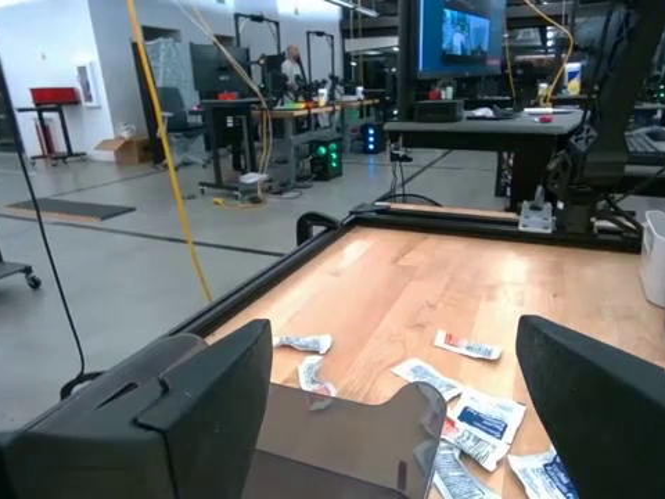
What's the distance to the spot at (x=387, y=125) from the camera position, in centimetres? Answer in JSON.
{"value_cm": 121.5}
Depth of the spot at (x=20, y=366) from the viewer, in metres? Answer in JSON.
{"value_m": 1.942}
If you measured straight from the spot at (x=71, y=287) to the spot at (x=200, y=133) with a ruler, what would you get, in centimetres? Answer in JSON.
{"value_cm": 266.8}
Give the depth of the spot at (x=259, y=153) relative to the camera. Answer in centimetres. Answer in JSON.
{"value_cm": 485.5}
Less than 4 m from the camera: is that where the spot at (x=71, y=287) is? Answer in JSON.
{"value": true}
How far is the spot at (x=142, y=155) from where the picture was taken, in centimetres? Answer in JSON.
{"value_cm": 580.9}
